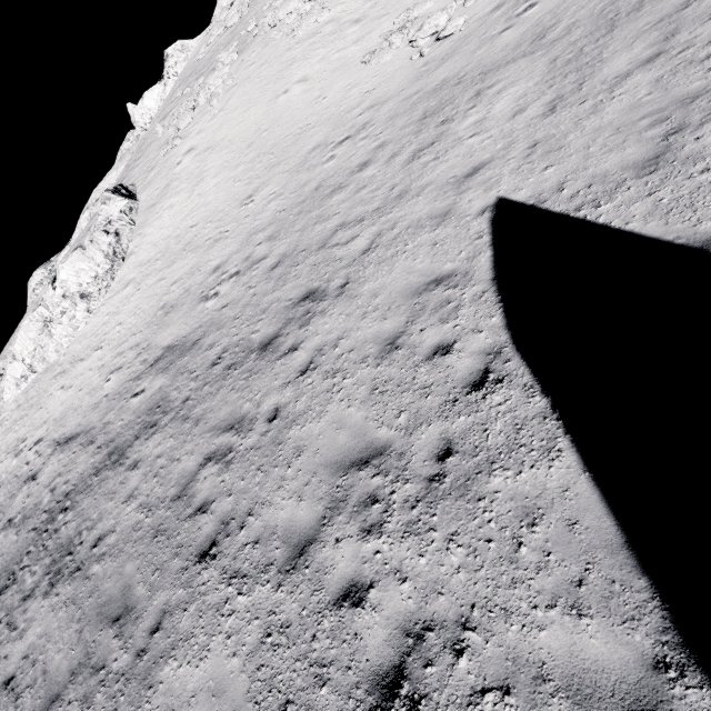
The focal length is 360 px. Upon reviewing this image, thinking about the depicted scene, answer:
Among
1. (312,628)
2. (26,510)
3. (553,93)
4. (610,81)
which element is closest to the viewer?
(312,628)

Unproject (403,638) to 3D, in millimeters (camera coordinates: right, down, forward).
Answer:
(569, 3327, 4184)

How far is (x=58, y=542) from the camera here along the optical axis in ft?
33.0

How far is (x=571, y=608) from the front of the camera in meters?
3.60

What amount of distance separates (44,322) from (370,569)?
2493cm

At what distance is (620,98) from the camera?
811 centimetres

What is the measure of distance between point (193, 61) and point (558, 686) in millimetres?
45613

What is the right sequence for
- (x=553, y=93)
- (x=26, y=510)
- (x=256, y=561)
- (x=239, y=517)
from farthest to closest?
(x=26, y=510) → (x=553, y=93) → (x=239, y=517) → (x=256, y=561)

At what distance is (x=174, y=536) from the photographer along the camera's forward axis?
293 inches

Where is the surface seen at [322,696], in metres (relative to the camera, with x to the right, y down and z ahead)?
(-0.39, 4.07, 4.25)

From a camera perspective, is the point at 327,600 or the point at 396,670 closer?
the point at 396,670

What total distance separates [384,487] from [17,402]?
26629 mm

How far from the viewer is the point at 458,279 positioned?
7562 mm

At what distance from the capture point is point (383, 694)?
13.0 feet

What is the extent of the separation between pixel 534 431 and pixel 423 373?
2151mm

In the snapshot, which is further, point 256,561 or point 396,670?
point 256,561

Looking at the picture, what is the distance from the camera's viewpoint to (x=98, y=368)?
17000 millimetres

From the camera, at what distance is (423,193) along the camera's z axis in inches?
406

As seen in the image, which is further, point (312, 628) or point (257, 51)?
point (257, 51)

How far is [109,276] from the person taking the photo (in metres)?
21.5

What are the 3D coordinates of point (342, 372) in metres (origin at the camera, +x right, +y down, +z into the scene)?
(-0.28, 0.37, 7.67)

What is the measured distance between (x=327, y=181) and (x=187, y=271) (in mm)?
7963

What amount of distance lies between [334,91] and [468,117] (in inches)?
391
